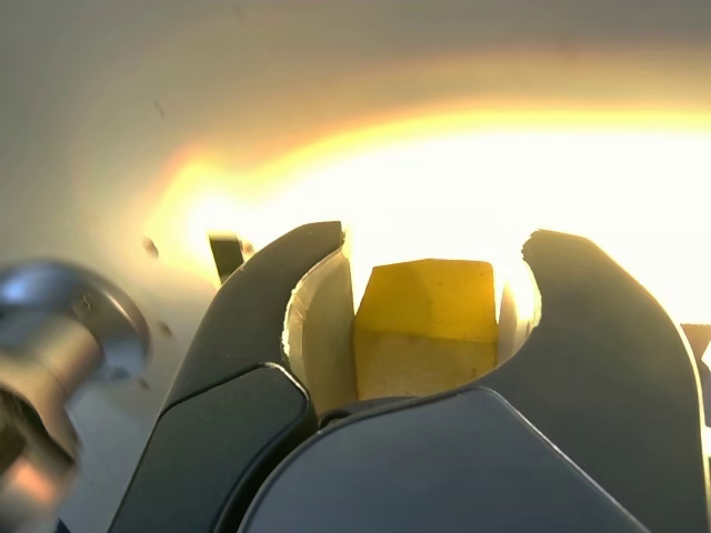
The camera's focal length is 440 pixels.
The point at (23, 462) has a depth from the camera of 9.5 inches.
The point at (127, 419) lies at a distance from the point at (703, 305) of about 16.7 inches.
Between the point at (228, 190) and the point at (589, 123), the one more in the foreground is the point at (589, 123).
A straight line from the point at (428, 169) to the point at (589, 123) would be 2.9 inches long.
